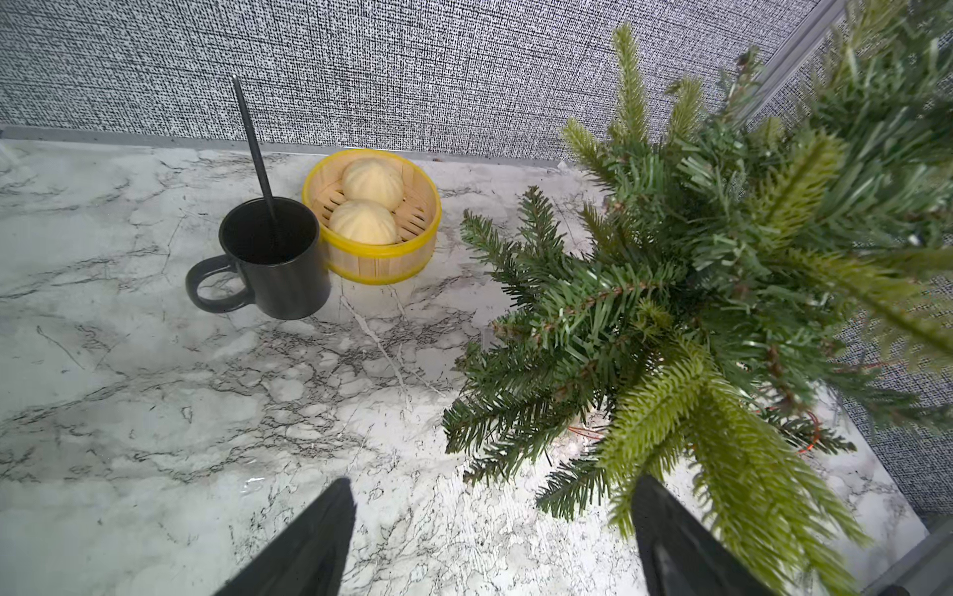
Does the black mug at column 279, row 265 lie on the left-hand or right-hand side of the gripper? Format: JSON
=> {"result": "left"}
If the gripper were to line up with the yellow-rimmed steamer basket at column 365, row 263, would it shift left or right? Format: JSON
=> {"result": "left"}
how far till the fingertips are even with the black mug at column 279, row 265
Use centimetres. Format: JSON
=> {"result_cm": 21.8}
